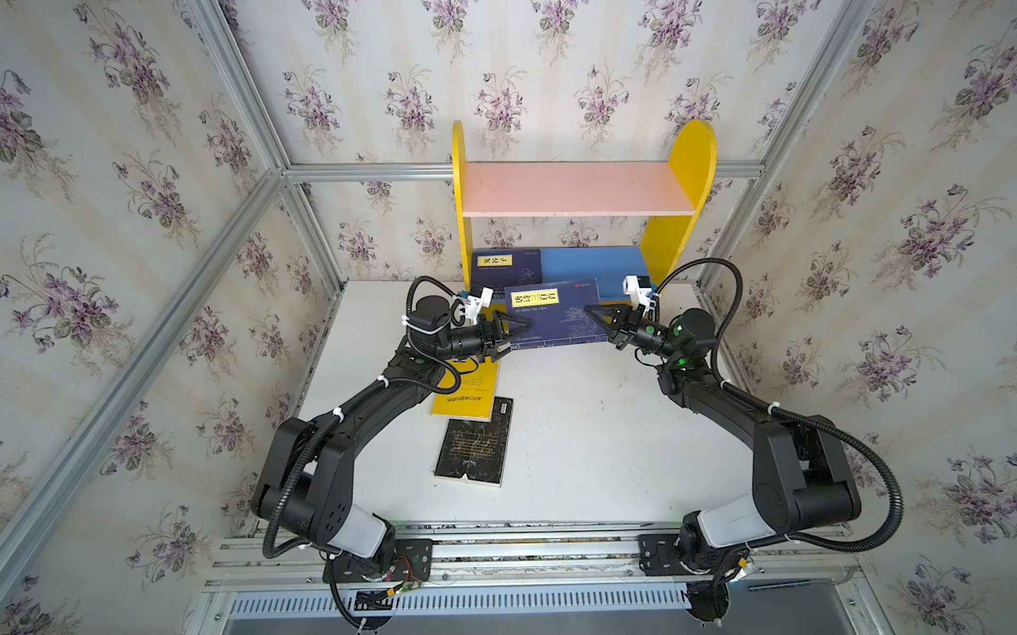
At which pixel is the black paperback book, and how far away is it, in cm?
(472, 450), 86.6 cm
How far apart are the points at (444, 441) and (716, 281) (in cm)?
98.1
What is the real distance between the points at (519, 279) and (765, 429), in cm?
65.9
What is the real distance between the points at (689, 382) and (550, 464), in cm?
37.7
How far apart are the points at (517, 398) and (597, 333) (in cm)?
33.1
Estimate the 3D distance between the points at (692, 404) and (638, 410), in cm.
33.6
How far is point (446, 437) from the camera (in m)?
0.889
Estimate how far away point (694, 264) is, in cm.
73.7
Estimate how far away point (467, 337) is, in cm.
71.0
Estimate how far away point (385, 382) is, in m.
0.562
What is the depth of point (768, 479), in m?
0.464
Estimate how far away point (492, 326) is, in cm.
69.9
